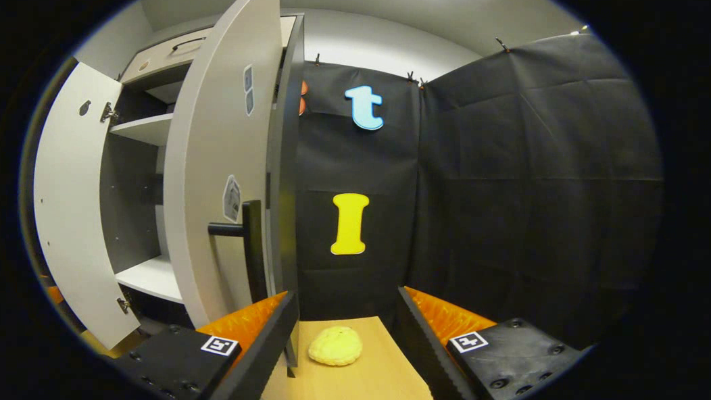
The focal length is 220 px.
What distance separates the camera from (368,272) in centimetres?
104.4

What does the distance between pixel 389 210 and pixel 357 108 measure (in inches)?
23.81

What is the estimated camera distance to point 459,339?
6.5 centimetres

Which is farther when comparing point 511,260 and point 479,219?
point 479,219

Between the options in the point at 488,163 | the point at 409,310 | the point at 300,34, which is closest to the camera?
the point at 409,310

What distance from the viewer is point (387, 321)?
43.12 inches

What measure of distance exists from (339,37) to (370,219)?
1.351 metres

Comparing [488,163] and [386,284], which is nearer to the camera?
[488,163]

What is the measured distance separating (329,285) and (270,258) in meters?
0.739

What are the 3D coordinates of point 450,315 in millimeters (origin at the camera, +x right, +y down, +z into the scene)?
(52, 70, 92)

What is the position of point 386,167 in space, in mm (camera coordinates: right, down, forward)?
(154, -179, 1057)

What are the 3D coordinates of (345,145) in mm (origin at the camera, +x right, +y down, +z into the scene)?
(-47, -290, 989)

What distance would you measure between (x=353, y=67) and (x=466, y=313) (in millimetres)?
1301

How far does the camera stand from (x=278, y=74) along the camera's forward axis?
1.087 feet

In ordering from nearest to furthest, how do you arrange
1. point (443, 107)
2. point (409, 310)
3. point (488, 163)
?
point (409, 310) < point (488, 163) < point (443, 107)

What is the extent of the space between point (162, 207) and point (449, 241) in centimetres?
117.0

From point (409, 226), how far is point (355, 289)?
465 millimetres

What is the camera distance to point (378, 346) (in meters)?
0.582

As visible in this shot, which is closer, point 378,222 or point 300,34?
point 300,34

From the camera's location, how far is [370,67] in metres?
1.063

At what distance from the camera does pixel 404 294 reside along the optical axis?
0.130 meters

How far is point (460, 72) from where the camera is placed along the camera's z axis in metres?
0.792

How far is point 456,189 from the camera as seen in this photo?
872 millimetres
